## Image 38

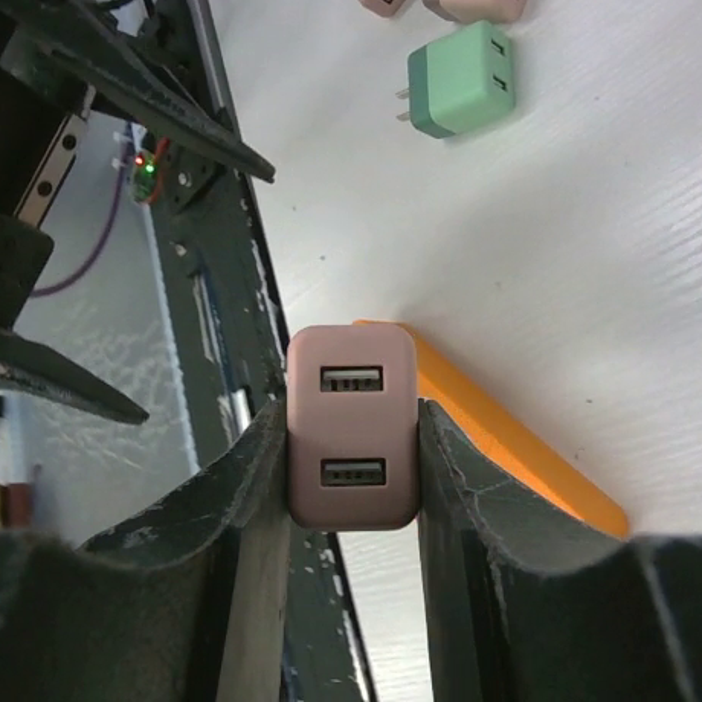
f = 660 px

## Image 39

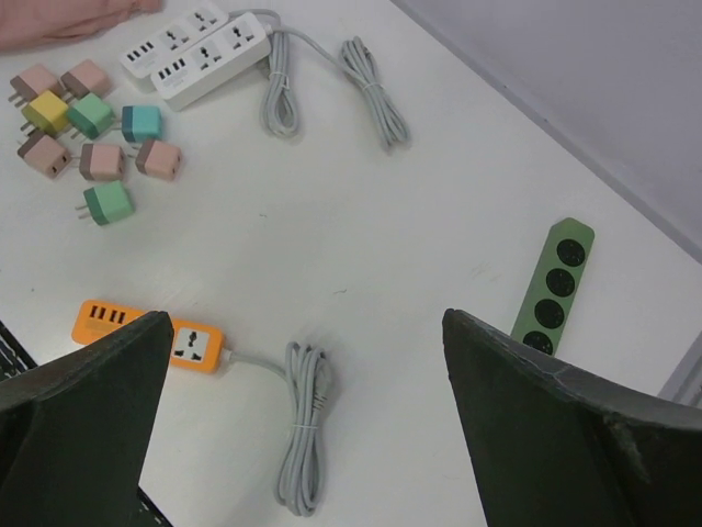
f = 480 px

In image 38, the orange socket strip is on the right.
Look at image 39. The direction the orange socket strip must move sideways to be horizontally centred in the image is right.
